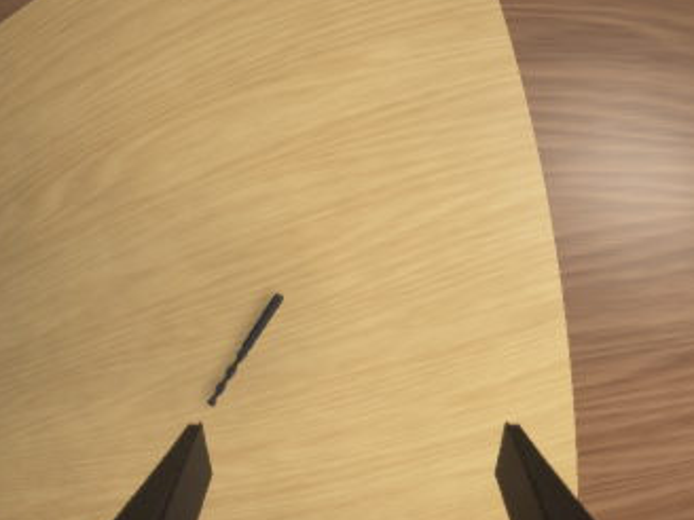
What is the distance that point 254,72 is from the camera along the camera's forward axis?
170 millimetres

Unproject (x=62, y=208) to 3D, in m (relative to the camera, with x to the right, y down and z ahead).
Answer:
(-0.115, -0.025, 0.184)

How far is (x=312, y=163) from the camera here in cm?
18.0

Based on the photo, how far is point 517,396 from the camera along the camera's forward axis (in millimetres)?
212

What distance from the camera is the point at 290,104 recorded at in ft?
0.569

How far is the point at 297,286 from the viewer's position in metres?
0.196

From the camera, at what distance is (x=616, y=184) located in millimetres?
181

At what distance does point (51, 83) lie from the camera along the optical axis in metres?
0.168

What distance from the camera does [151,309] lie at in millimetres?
199

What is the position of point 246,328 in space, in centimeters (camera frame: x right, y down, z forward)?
(-4.1, 2.7, 20.2)

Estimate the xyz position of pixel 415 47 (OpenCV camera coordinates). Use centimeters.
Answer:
(2.3, -7.5, 16.6)

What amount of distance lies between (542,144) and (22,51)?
0.667 ft

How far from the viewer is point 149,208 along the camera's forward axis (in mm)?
185
